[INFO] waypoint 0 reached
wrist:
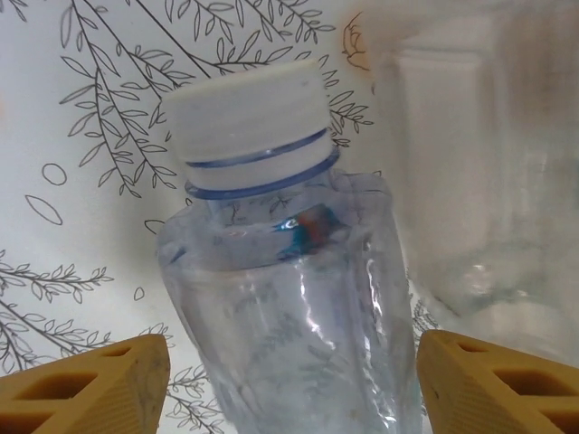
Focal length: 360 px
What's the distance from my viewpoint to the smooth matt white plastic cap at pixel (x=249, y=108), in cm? 9.4 centimeters
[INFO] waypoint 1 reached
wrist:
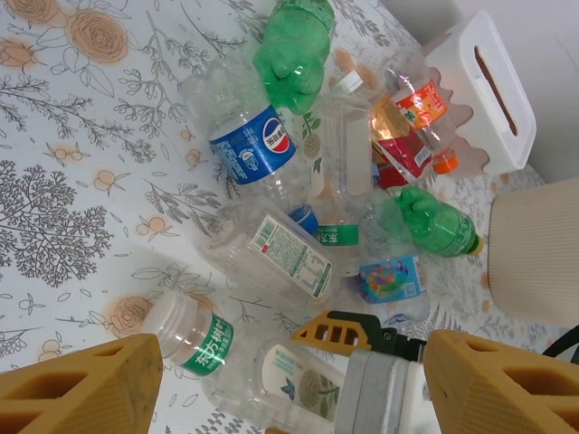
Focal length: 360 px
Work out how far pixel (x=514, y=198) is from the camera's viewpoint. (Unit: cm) 56.3 centimeters
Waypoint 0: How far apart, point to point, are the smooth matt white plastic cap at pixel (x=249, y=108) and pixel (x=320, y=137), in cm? 2.2 centimeters
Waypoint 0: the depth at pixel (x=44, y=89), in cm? 8.9 centimeters
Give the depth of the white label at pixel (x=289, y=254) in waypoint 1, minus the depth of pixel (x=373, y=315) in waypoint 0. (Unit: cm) 14.5 centimeters
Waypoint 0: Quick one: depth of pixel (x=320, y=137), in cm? 10.2 centimeters
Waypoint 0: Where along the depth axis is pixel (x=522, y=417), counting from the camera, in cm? 5.5 centimeters
